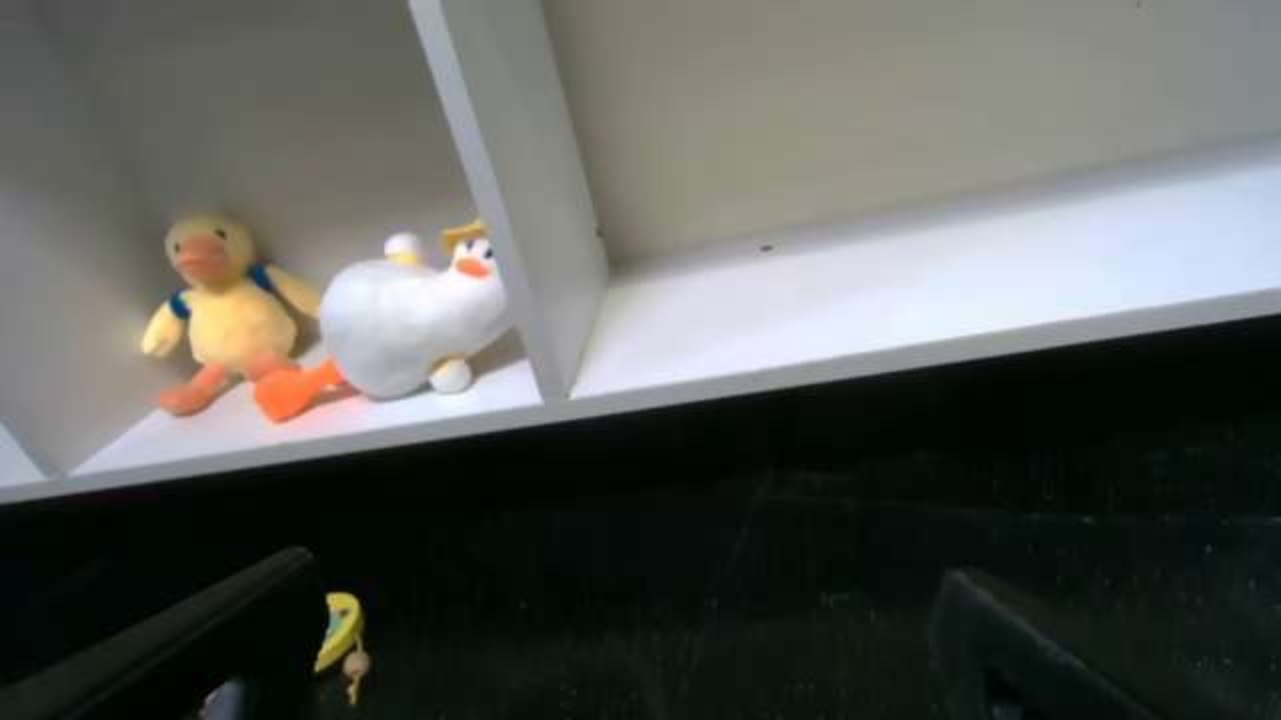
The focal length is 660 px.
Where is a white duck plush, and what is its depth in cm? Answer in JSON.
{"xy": [411, 317], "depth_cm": 34.1}
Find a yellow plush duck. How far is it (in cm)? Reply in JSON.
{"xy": [243, 331], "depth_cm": 43.2}
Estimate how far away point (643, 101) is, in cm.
44.5
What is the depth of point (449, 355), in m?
0.355
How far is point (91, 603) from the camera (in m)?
0.419
